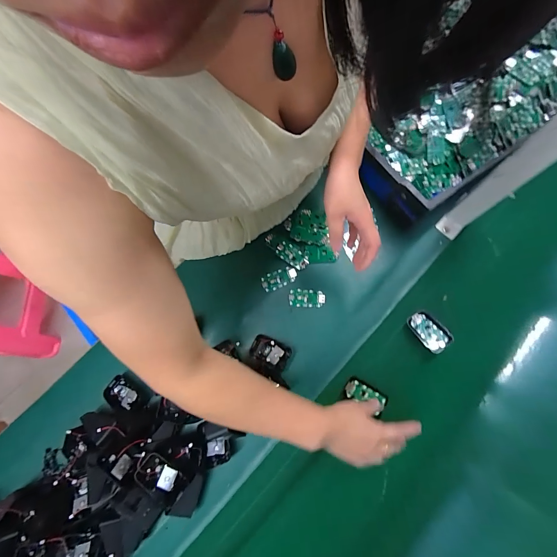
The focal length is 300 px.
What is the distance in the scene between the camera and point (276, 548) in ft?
1.704

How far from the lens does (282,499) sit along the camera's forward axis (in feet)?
1.728

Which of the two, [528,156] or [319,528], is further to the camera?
[319,528]

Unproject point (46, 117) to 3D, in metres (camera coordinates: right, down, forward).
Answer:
(-0.114, -0.079, 0.149)

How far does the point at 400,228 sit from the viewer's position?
0.566 meters

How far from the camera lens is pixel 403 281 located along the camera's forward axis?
55.6 cm

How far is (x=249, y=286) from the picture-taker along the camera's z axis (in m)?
0.562

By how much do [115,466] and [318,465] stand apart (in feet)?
1.062

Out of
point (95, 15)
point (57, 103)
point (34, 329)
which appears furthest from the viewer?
point (34, 329)

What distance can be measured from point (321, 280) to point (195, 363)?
30.6 centimetres

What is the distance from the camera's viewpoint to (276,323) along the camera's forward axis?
1.805 ft

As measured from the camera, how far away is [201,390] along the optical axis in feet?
1.024

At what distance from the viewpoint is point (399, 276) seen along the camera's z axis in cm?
56.0

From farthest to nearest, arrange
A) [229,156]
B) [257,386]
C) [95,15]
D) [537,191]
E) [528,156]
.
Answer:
[537,191] > [528,156] > [257,386] > [229,156] > [95,15]

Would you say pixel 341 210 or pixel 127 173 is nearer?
pixel 127 173

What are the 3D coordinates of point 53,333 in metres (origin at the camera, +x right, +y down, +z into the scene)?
(-0.939, 0.228, 1.266)

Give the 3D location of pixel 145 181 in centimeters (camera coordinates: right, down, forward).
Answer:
(-8.2, -6.0, 18.7)

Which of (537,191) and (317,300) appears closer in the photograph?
(317,300)

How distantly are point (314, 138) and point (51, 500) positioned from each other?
2.073 ft

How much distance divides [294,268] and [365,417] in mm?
276

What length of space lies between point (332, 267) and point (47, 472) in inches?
23.24

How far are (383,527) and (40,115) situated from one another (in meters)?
0.707

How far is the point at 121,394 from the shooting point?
0.510 m
